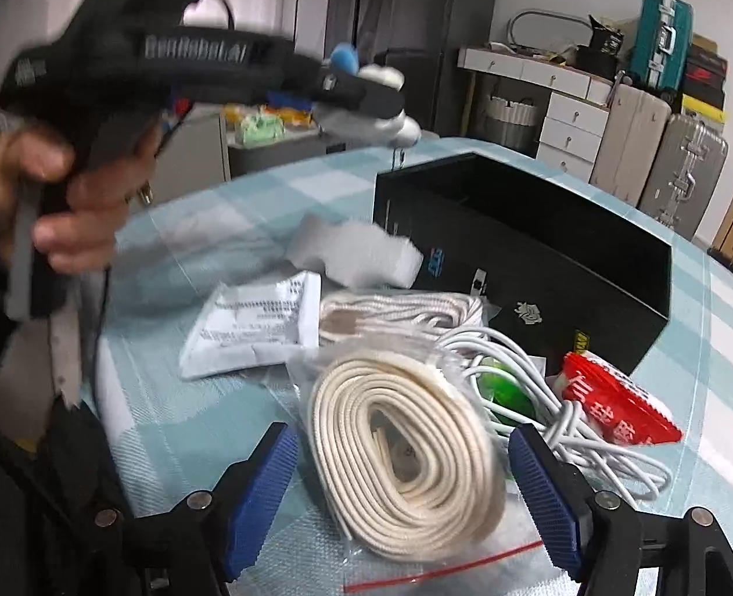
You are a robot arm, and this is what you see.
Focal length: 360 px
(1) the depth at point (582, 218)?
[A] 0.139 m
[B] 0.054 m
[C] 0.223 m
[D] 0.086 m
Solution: [C]
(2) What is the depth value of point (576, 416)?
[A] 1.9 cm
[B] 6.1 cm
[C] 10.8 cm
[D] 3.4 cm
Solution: [C]
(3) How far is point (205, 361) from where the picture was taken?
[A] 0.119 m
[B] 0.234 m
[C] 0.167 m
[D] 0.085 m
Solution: [C]
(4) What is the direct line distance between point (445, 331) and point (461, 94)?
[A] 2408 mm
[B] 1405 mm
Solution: [A]
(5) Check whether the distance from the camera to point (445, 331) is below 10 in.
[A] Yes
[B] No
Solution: [A]
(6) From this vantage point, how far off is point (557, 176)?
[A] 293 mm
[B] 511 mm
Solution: [B]
